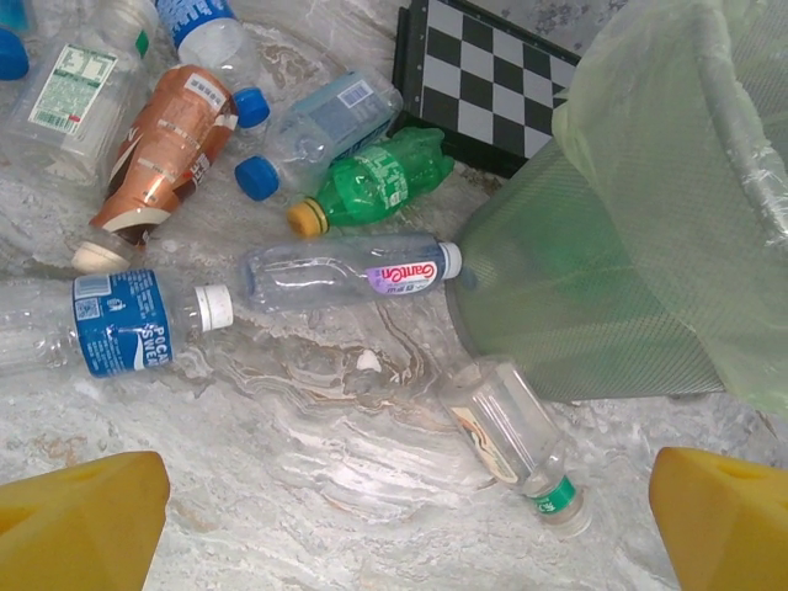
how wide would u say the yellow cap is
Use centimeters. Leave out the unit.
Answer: 2.9
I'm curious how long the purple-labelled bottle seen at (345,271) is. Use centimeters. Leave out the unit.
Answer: 18.3
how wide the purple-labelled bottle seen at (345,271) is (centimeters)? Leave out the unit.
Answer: 4.8
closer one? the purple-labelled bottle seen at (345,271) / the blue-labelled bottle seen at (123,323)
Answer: blue-labelled bottle
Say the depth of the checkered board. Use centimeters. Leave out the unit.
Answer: 50.7
